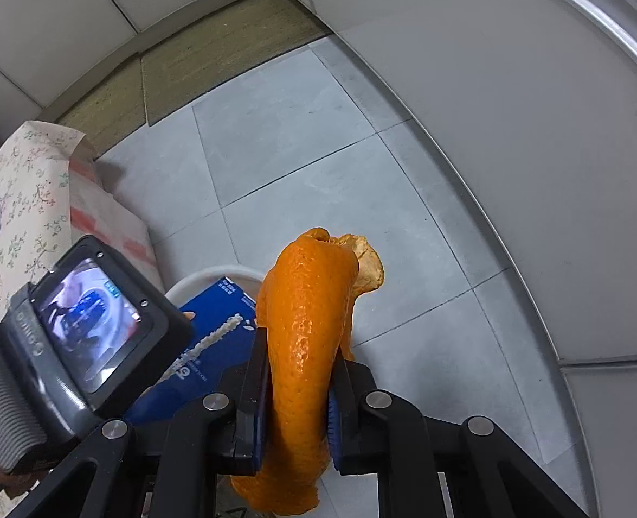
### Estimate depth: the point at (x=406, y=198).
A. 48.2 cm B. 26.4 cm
A

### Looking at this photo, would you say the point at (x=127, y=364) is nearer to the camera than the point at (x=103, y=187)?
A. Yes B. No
A

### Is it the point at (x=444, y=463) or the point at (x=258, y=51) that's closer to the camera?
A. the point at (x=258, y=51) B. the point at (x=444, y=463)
B

